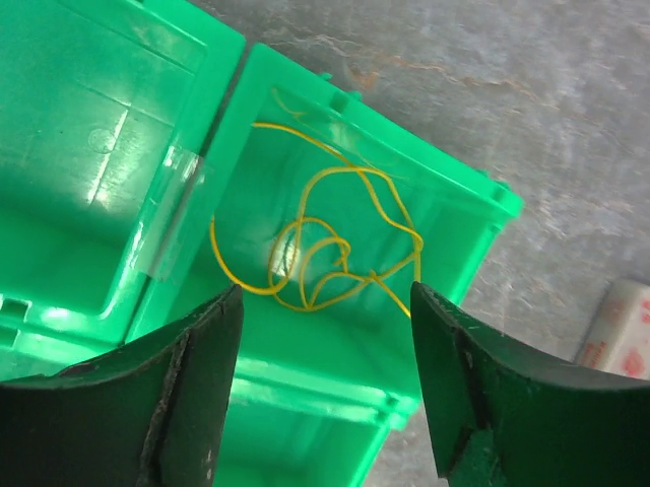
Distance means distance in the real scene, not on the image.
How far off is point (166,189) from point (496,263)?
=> 24.4 centimeters
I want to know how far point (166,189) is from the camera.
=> 13.4 centimeters
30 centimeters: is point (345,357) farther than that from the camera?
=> No
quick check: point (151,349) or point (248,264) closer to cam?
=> Point (151,349)
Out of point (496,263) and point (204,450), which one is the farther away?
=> Point (496,263)
